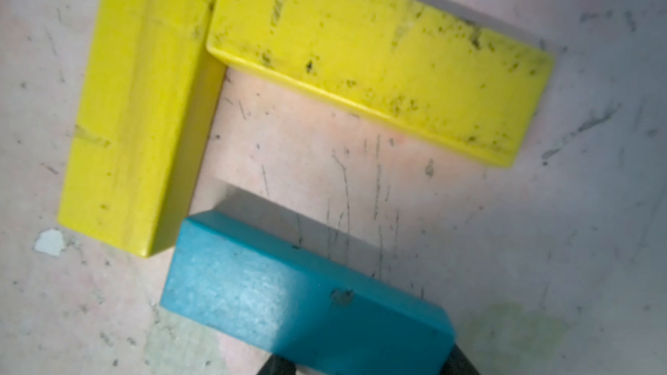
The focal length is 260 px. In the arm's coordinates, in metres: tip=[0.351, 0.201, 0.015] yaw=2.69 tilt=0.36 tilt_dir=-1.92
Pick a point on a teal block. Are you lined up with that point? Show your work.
Teal block: at (251, 286)
Going straight down, the gripper lands at: (359, 351)
Offset right in the picture ≈ -0.032 m
Offset up in the picture ≈ 0.030 m
Picture right, in the arm's axes = (cos(yaw), sin(yaw)) = (cos(2.69), sin(2.69)) = (-0.900, 0.436)
Picture up, in the arm's axes = (-sin(yaw), cos(yaw)) = (-0.436, -0.900)
Move = offset right × picture right + offset up × picture up = -0.032 × (-0.900, 0.436) + 0.030 × (-0.436, -0.900) = (0.016, -0.041) m
New position = tip + move = (0.351, 0.201) + (0.016, -0.041) = (0.367, 0.160) m
Length of the move = √(0.016² + (-0.041)²) = 0.044 m
Lined up (within 0.02 m)? 0.044 ≥ 0.02, so no
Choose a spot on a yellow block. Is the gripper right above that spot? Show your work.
Yellow block: at (153, 74)
Going straight down, the gripper lands at: (359, 351)
Offset right in the picture ≈ -0.058 m
Offset up in the picture ≈ 0.086 m
Picture right, in the arm's axes = (cos(yaw), sin(yaw)) = (cos(2.69), sin(2.69)) = (-0.900, 0.436)
Picture up, in the arm's axes = (-sin(yaw), cos(yaw)) = (-0.436, -0.900)
Move = offset right × picture right + offset up × picture up = -0.058 × (-0.900, 0.436) + 0.086 × (-0.436, -0.900) = (0.015, -0.103) m
New position = tip + move = (0.351, 0.201) + (0.015, -0.103) = (0.366, 0.098) m
Length of the move = √(0.015² + (-0.103)²) = 0.104 m
Lined up (within 0.02 m)? 0.104 ≥ 0.02, so no
